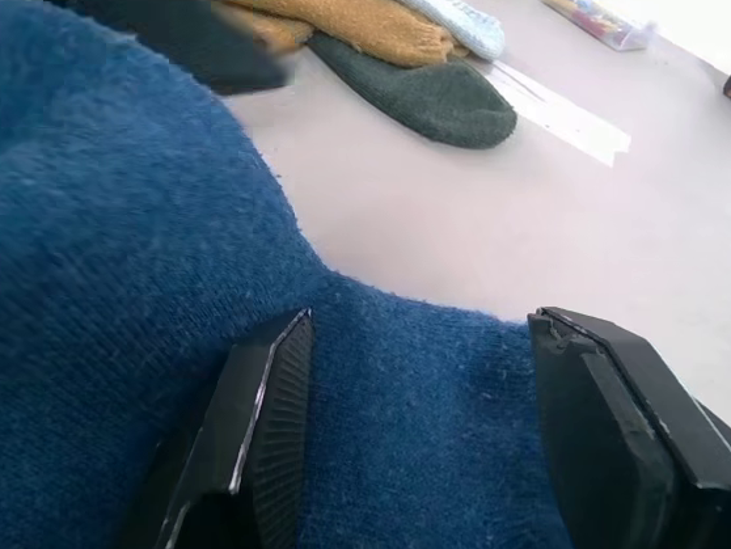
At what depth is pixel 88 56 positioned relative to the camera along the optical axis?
82 millimetres

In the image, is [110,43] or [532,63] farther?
[532,63]

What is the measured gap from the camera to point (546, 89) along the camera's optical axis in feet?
0.967

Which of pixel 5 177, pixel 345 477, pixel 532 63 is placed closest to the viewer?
pixel 5 177

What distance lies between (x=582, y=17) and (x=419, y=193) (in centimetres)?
37.1

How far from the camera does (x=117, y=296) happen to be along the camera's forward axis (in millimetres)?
70

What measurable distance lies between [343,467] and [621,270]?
0.140 meters

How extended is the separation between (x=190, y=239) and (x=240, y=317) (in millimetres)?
16

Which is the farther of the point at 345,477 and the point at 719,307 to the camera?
the point at 719,307

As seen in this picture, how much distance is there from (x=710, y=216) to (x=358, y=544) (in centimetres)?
25.6

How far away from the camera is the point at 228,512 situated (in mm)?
60

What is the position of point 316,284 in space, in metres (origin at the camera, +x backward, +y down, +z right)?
(-0.111, 0.002, -0.011)

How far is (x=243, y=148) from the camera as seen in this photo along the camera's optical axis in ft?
0.315

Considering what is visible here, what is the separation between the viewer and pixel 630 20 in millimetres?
442

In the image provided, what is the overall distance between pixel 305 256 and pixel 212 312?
0.031 m

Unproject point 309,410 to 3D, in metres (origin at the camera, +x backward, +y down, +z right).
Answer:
(-0.095, 0.025, -0.010)

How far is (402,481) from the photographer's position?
0.296 feet

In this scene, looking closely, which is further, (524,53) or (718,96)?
(718,96)

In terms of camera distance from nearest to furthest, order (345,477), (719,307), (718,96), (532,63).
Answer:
(345,477), (719,307), (532,63), (718,96)

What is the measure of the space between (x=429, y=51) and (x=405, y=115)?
45 millimetres

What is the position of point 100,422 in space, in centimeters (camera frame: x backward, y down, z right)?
(-7.1, 2.1, -3.7)

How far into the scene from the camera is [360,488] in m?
0.088

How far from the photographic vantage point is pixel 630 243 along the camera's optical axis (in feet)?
0.666
